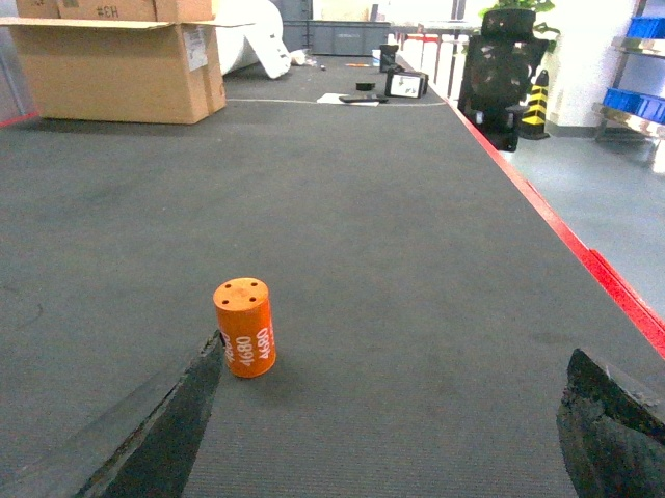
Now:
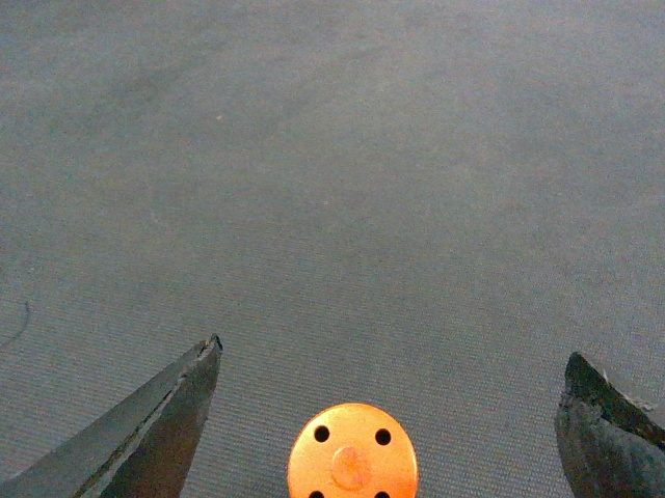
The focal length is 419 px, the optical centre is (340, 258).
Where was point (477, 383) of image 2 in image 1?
[318, 310]
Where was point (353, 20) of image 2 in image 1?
[255, 154]
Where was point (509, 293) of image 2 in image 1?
[340, 275]
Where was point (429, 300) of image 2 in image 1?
[295, 281]
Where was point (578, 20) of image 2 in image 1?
[399, 152]
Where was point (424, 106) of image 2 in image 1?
[299, 197]
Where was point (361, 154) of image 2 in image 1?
[258, 222]
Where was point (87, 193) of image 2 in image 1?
[74, 250]
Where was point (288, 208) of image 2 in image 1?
[212, 249]
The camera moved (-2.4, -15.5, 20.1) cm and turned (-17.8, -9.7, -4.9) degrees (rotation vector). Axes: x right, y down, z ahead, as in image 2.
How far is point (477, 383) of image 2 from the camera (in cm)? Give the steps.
Match in image 1: (318, 310)
Lens distortion: small
Without the rotation = (318, 310) rotated by (17.8, 9.7, 4.9) degrees = (391, 179)
Disparity in y = 179 - 383 = -204 px
Pixels from centre = 179 - 258 = -79 px
Depth = (focal length × move down - pixels from centre × move ahead) / disparity = (419 × (-15.5) - (-79) × 20.1) / (-204) = (-6494.5 - (-1587.9)) / (-204) = -4906.6 / (-204) = 24.1 cm
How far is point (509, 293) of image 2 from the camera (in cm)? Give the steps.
Match in image 1: (340, 275)
Lens distortion: small
Without the rotation = (340, 275) rotated by (17.8, 9.7, 4.9) degrees = (418, 144)
Disparity in y = 144 - 293 = -149 px
Pixels from centre = 144 - 258 = -114 px
Depth = (focal length × move down - pixels from centre × move ahead) / disparity = (419 × (-15.5) - (-114) × 20.1) / (-149) = (-6494.5 - (-2291.4)) / (-149) = -4203.1 / (-149) = 28.2 cm
